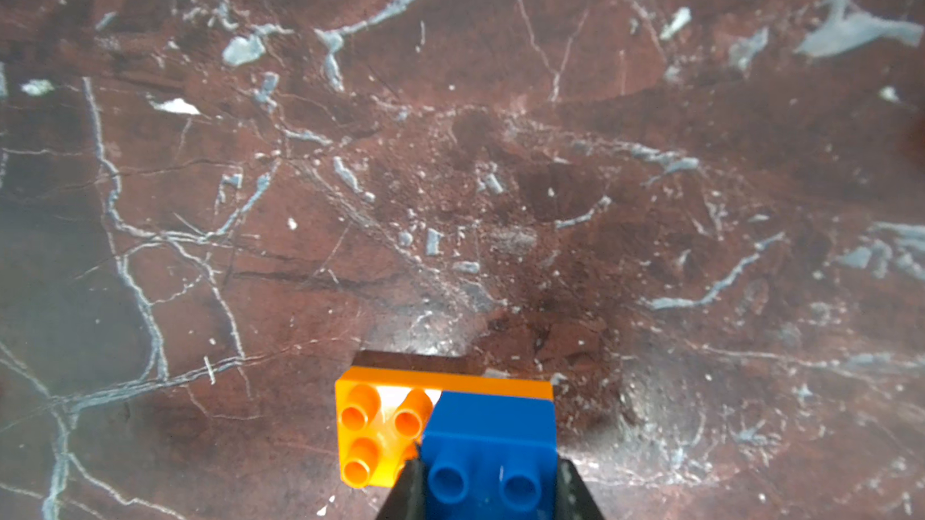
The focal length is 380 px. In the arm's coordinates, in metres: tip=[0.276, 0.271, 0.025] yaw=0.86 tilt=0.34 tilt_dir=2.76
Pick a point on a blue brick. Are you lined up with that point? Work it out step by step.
Blue brick: pixel (491, 425)
Where the gripper would land: (488, 477)
Error right in the image ≈ 0.001 m
Error up in the image ≈ 0.013 m
Image right, in the arm's axes = (cos(yaw), sin(yaw)) = (cos(0.86), sin(0.86)) = (0.652, 0.758)
Image up, in the arm's axes = (-sin(yaw), cos(yaw)) = (-0.758, 0.652)
Move = error right × image right + error up × image up = 0.001 × (0.652, 0.758) + 0.013 × (-0.758, 0.652) = (-0.009, 0.009) m
Target = tip + move = (0.276, 0.271) + (-0.009, 0.009) = (0.267, 0.280) m
Distance to move = √((-0.009)² + 0.009²) = 0.013 m
Lined up (within 0.02 m)? 0.013 < 0.02, so yes
